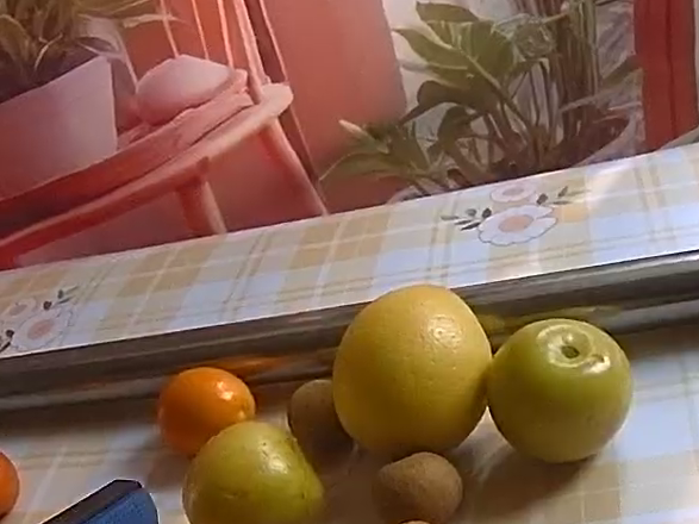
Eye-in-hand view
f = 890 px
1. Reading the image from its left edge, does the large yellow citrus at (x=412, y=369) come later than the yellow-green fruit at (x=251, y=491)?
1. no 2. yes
2
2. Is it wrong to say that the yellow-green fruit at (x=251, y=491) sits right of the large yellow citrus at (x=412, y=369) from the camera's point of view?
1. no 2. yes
2
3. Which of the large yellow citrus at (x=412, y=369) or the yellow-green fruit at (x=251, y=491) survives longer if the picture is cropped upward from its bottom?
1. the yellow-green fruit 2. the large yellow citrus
2
